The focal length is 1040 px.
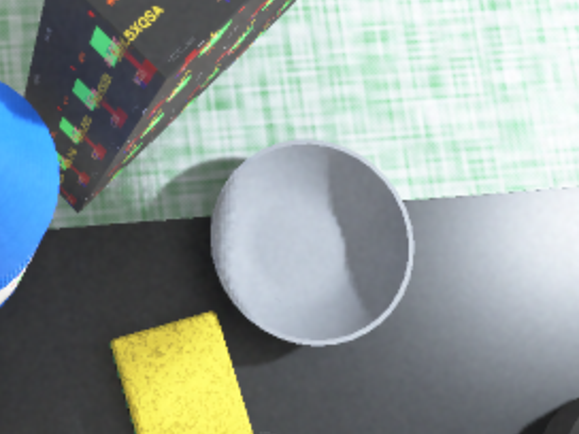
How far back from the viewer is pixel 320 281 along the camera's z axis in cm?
66.3

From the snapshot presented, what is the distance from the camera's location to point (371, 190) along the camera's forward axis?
0.662 m

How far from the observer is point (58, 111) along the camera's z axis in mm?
488

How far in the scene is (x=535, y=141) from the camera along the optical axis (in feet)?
2.385

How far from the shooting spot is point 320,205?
2.201 feet
